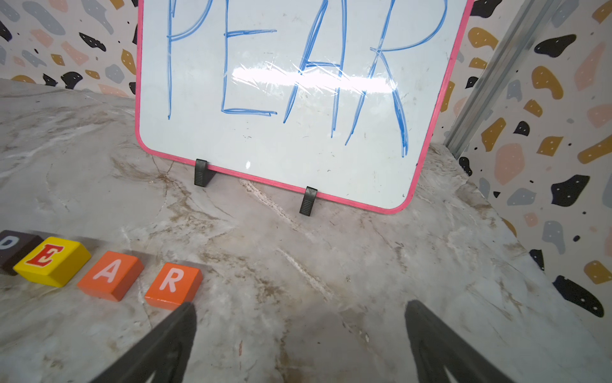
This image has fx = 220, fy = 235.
Nudging the block at pixel 109,280 so it sits further from the image's vertical centre line means moving it which way, right or left? Format: JSON
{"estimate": "left"}

Suppose you trimmed away the right half of the picture. Would most of the block at pixel 109,280 remain? Format: JSON
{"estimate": "yes"}

